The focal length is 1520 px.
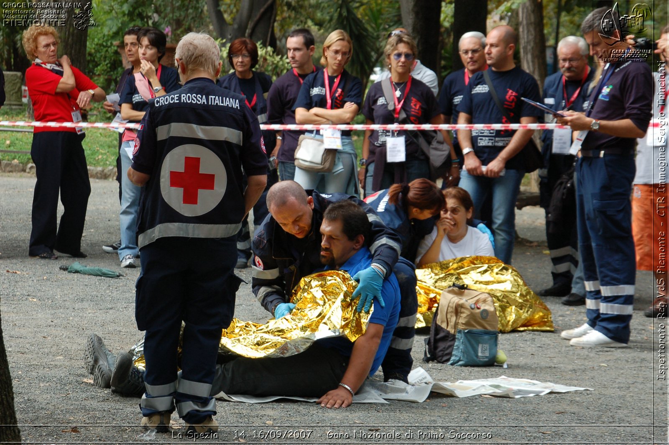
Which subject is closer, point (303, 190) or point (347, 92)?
point (303, 190)

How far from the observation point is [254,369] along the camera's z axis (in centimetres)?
790

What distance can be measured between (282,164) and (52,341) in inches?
252

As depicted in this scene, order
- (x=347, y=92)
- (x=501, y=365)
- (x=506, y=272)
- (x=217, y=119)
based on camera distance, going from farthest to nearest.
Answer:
1. (x=347, y=92)
2. (x=506, y=272)
3. (x=501, y=365)
4. (x=217, y=119)

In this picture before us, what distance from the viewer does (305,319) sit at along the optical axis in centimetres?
806

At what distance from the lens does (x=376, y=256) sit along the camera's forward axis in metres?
8.08

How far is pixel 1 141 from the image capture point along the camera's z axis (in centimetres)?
3350

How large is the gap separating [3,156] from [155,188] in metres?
25.5

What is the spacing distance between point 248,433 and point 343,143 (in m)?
8.68

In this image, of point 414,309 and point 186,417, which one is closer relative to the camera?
point 186,417

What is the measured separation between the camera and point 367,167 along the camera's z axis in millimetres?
15383

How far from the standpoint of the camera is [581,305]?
14484mm

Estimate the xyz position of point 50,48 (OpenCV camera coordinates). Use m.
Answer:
(-2.86, -1.75, 15.30)

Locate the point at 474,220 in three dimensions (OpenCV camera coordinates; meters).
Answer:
(1.22, -0.02, 13.30)

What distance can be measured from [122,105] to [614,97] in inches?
235

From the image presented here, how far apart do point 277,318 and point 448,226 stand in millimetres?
4391

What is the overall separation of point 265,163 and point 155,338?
38.1 inches

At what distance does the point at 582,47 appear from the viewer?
1494 centimetres

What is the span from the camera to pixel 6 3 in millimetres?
30359

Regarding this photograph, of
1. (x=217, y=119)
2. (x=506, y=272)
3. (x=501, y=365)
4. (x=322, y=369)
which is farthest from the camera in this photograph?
(x=506, y=272)

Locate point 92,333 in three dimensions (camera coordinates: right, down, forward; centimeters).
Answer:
(-158, 73, 991)

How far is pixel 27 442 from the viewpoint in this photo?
241 inches
